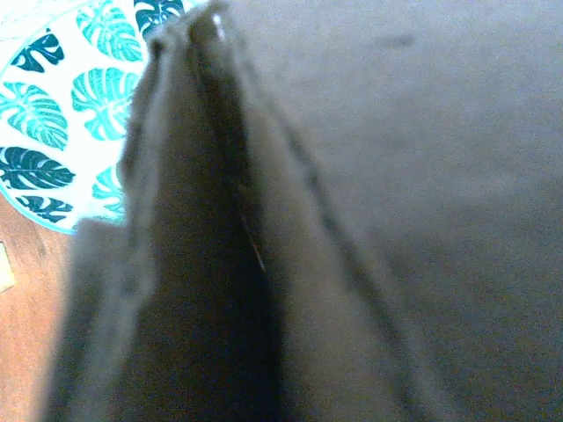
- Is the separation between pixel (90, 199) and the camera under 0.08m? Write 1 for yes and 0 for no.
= 0
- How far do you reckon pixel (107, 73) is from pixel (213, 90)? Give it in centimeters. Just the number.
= 7.7
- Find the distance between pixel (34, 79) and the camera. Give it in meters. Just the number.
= 0.166
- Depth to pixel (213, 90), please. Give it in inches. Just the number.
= 9.7
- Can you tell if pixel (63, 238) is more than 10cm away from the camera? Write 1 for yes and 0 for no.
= 1
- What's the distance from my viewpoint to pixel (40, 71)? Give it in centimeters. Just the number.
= 16.7
